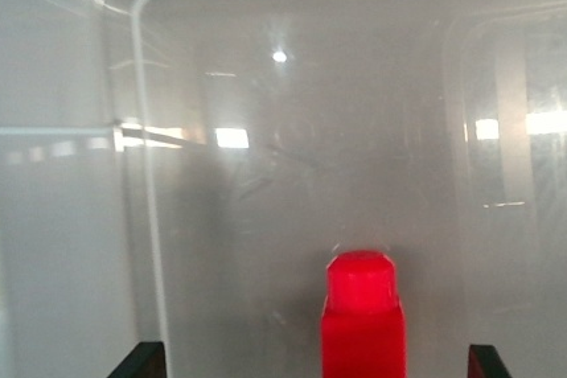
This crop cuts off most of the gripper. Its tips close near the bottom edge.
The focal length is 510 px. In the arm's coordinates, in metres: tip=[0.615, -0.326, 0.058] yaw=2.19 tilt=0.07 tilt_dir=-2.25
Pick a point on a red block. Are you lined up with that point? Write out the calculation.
Red block: pixel (364, 339)
Where the gripper would land: (321, 354)
Error right in the image ≈ 0.015 m
Error up in the image ≈ 0.005 m
Image right, in the arm's axes = (cos(yaw), sin(yaw)) = (cos(2.19), sin(2.19)) = (-0.580, 0.814)
Image up, in the arm's axes = (-sin(yaw), cos(yaw)) = (-0.814, -0.580)
Move = error right × image right + error up × image up = 0.015 × (-0.580, 0.814) + 0.005 × (-0.814, -0.580) = (-0.013, 0.009) m
Target = tip + move = (0.615, -0.326) + (-0.013, 0.009) = (0.602, -0.317) m
Distance to move = √((-0.013)² + 0.009²) = 0.016 m
Lined up (within 0.02 m)? 0.016 < 0.02, so yes
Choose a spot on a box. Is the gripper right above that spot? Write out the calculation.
Box: pixel (254, 202)
Where the gripper would land: (321, 354)
Error right in the image ≈ -0.032 m
Error up in the image ≈ 0.052 m
Image right, in the arm's axes = (cos(yaw), sin(yaw)) = (cos(2.19), sin(2.19)) = (-0.580, 0.814)
Image up, in the arm's axes = (-sin(yaw), cos(yaw)) = (-0.814, -0.580)
Move = error right × image right + error up × image up = -0.032 × (-0.580, 0.814) + 0.052 × (-0.814, -0.580) = (-0.024, -0.056) m
Target = tip + move = (0.615, -0.326) + (-0.024, -0.056) = (0.591, -0.382) m
Distance to move = √((-0.024)² + (-0.056)²) = 0.061 m
Lined up (within 0.02 m)? 0.061 ≥ 0.02, so no
